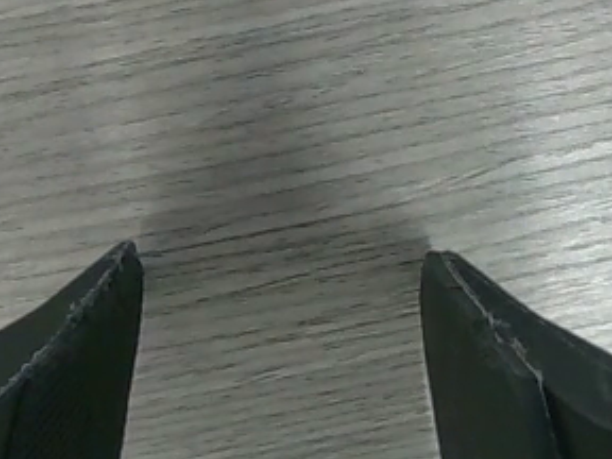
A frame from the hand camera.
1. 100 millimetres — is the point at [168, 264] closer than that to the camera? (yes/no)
No.
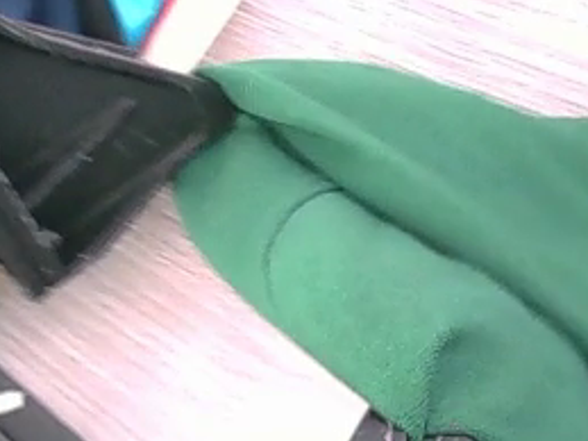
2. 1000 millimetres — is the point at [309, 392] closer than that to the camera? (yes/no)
Yes.
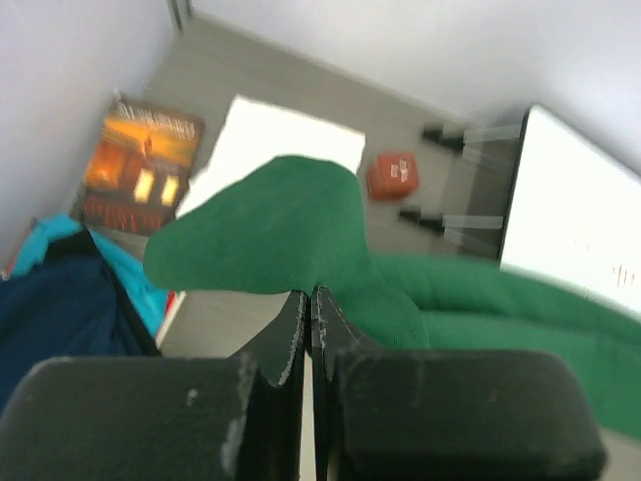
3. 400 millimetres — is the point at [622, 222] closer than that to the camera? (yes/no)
No.
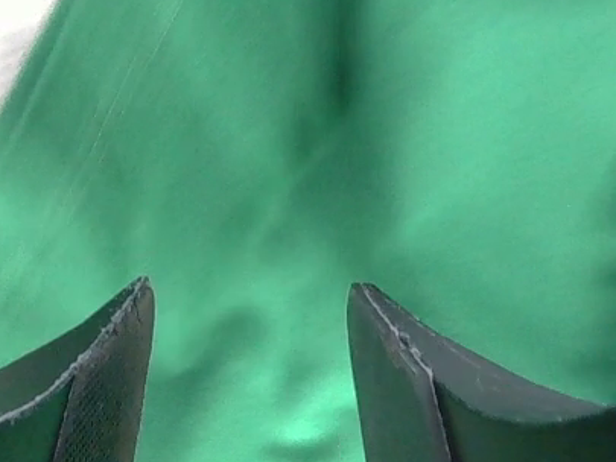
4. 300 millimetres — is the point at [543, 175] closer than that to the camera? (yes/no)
Yes.
